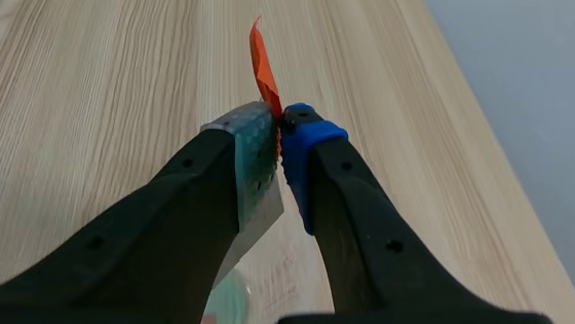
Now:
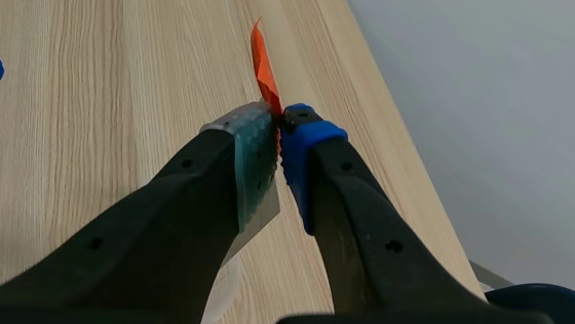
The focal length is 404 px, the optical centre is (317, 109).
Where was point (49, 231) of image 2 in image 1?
[84, 209]
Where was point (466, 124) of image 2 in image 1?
[563, 169]
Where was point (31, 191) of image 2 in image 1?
[72, 161]
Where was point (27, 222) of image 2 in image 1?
[61, 195]
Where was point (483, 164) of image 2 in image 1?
out of view
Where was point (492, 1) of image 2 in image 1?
out of view
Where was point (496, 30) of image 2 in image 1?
out of view
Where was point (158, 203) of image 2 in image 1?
on the gripper
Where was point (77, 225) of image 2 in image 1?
hidden
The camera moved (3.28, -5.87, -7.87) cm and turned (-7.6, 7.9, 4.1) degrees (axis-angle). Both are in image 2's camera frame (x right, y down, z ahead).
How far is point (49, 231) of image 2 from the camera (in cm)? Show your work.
In image 1: (84, 209)
Lens distortion: small
Corrected for the turn = (84, 209) rotated by (7.6, -7.9, -4.1) degrees = (18, 180)
Shift in y = 180 - 231 = -51 px
Pixels from centre = 180 - 109 = 71 px
Depth = (focal length * move down - pixels from centre * move ahead) / shift = (404 * (-5.87) - 71 * (-7.87)) / (-51) = (-2371.48 - (-558.77)) / (-51) = -1812.71 / (-51) = 35.5 cm
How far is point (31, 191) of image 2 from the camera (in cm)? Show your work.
In image 1: (72, 161)
Lens distortion: small
Corrected for the turn = (72, 161) rotated by (7.6, -7.9, -4.1) degrees = (-5, 131)
Shift in y = 131 - 191 = -60 px
Pixels from centre = 131 - 109 = 22 px
Depth = (focal length * move down - pixels from centre * move ahead) / shift = (404 * (-5.87) - 22 * (-7.87)) / (-60) = (-2371.48 - (-173.14)) / (-60) = -2198.34 / (-60) = 36.6 cm
